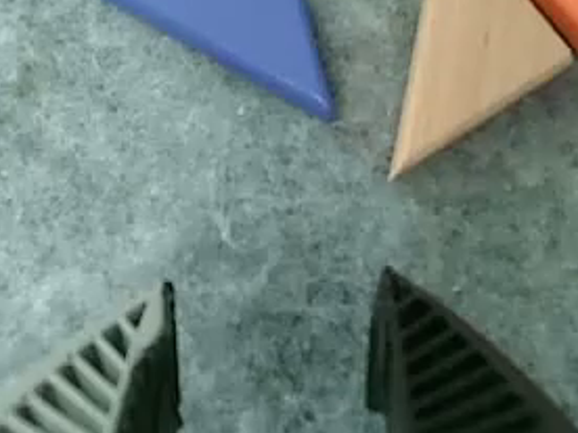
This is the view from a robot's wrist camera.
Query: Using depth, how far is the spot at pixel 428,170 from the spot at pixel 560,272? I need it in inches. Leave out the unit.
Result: 1
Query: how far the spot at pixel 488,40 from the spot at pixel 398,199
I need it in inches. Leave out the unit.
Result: 1
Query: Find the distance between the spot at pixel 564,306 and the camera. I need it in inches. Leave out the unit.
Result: 6
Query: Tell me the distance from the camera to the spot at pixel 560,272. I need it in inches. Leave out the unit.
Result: 6
